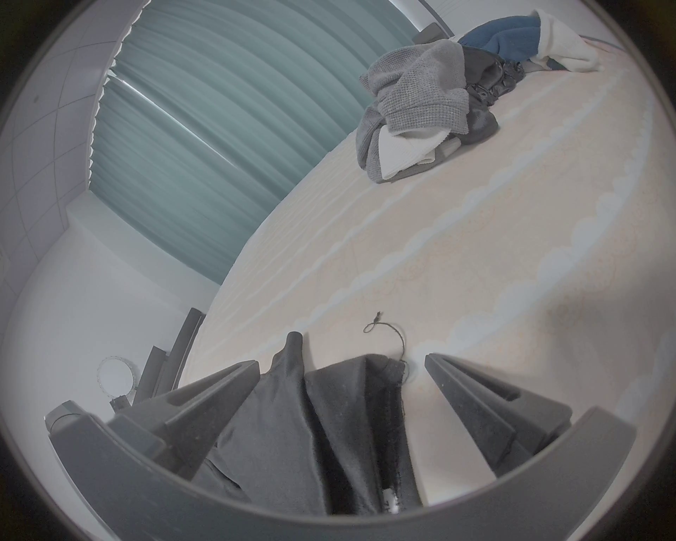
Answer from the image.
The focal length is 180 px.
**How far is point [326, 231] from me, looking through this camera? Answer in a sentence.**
It's roughly 10.9 in from the lens.

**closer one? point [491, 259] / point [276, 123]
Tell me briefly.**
Going with point [491, 259].

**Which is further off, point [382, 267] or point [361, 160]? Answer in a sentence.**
I think point [361, 160].

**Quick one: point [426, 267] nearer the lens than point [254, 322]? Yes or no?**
Yes

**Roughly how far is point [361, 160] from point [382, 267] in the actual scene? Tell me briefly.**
9.6 in

